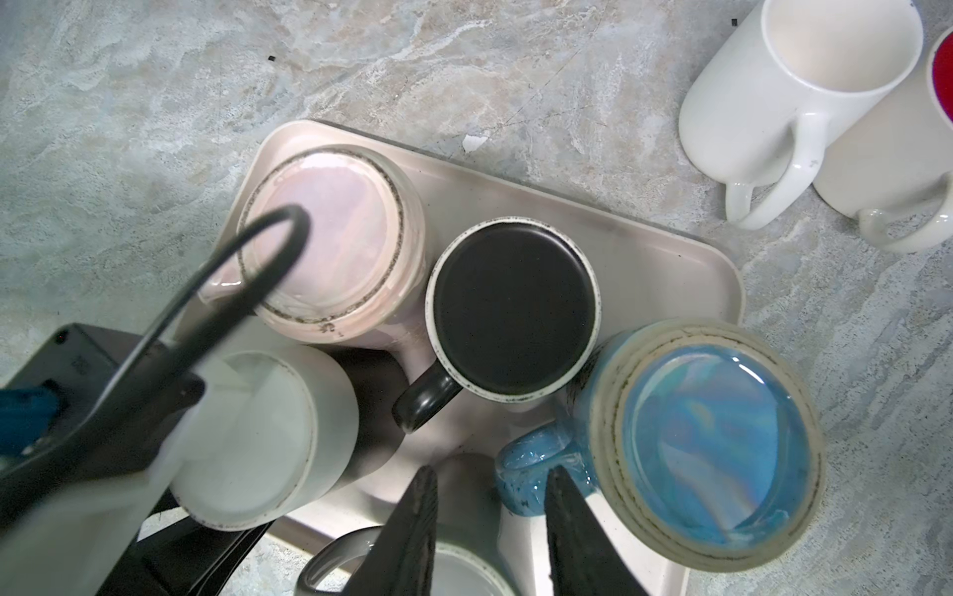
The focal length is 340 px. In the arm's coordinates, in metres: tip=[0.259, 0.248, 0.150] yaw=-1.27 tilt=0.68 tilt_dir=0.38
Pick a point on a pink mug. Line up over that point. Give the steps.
Pink mug: at (330, 237)
Spot straight below the gripper: (499, 420)
Gap right in the image ≈ -0.071 m
Gap up in the image ≈ 0.084 m
Image right, in the arm's axes = (cos(yaw), sin(yaw)) = (cos(-1.27), sin(-1.27)) = (0.296, -0.955)
Image up, in the arm's axes = (-sin(yaw), cos(yaw)) = (0.955, 0.296)
Move = gap right · image right + gap up · image up = -0.071 · (0.296, -0.955) + 0.084 · (0.955, 0.296) = (0.059, 0.093) m
Goal = tip + move = (0.259, 0.248) + (0.059, 0.093) = (0.318, 0.341) m
Distance to move = √(0.059² + 0.093²) = 0.110 m
Already lined up (within 0.02 m)? 0.110 ≥ 0.02, so no
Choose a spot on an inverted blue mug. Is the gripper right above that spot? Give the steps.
Inverted blue mug: at (712, 465)
Spot straight below the gripper: (499, 420)
Gap right in the image ≈ 0.079 m
Gap up in the image ≈ -0.001 m
Image right, in the arm's axes = (cos(yaw), sin(yaw)) = (cos(-1.27), sin(-1.27)) = (0.296, -0.955)
Image up, in the arm's axes = (-sin(yaw), cos(yaw)) = (0.955, 0.296)
Move = gap right · image right + gap up · image up = 0.079 · (0.296, -0.955) + (-0.001) · (0.955, 0.296) = (0.022, -0.076) m
Goal = tip + move = (0.259, 0.248) + (0.022, -0.076) = (0.281, 0.172) m
Distance to move = √(0.022² + (-0.076)²) = 0.079 m
Lined up (within 0.02 m)? 0.079 ≥ 0.02, so no
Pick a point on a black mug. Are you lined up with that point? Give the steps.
Black mug: at (511, 309)
Spot straight below the gripper: (499, 420)
Gap right in the image ≈ 0.008 m
Gap up in the image ≈ 0.057 m
Image right, in the arm's axes = (cos(yaw), sin(yaw)) = (cos(-1.27), sin(-1.27)) = (0.296, -0.955)
Image up, in the arm's axes = (-sin(yaw), cos(yaw)) = (0.955, 0.296)
Move = gap right · image right + gap up · image up = 0.008 · (0.296, -0.955) + 0.057 · (0.955, 0.296) = (0.057, 0.009) m
Goal = tip + move = (0.259, 0.248) + (0.057, 0.009) = (0.316, 0.257) m
Distance to move = √(0.057² + 0.009²) = 0.058 m
Lined up (within 0.02 m)? 0.058 ≥ 0.02, so no
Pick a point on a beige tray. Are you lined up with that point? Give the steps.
Beige tray: at (670, 268)
Spot straight below the gripper: (499, 420)
Gap right in the image ≈ 0.127 m
Gap up in the image ≈ 0.102 m
Image right, in the arm's axes = (cos(yaw), sin(yaw)) = (cos(-1.27), sin(-1.27)) = (0.296, -0.955)
Image up, in the arm's axes = (-sin(yaw), cos(yaw)) = (0.955, 0.296)
Move = gap right · image right + gap up · image up = 0.127 · (0.296, -0.955) + 0.102 · (0.955, 0.296) = (0.135, -0.091) m
Goal = tip + move = (0.259, 0.248) + (0.135, -0.091) = (0.394, 0.157) m
Distance to move = √(0.135² + (-0.091)²) = 0.163 m
Lined up (within 0.02 m)? 0.163 ≥ 0.02, so no
